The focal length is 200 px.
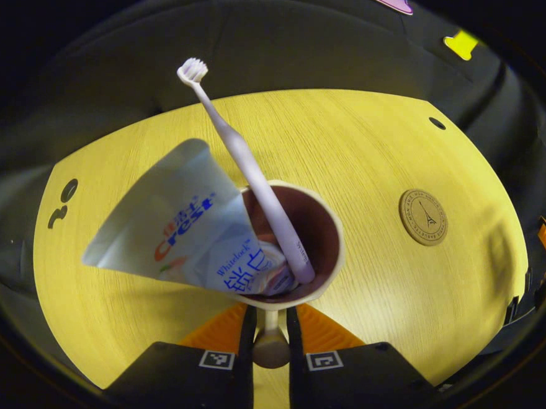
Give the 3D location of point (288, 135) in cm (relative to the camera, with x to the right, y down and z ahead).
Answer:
(2.2, -11.3, 27.0)

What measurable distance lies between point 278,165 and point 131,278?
23.8 cm

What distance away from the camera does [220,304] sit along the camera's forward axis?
0.17 metres

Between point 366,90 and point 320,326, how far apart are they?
0.48 meters

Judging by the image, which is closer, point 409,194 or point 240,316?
point 240,316

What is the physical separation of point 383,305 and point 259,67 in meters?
0.41

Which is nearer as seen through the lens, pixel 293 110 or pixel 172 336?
pixel 172 336

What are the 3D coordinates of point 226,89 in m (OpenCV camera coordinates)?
(-0.080, -0.226, 0.282)

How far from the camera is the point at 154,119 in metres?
0.29

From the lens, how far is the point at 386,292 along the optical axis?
0.565 ft

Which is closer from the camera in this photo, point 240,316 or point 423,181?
point 240,316

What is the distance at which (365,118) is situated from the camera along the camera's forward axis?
0.996ft

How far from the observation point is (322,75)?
286 millimetres

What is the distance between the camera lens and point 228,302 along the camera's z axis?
0.549 feet

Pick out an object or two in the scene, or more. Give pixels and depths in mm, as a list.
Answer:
- desktop [373,149]: 267 mm
- cup [321,235]: 124 mm

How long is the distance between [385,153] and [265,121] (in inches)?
7.64

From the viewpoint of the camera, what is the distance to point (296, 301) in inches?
3.57

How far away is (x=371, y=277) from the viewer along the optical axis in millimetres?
181
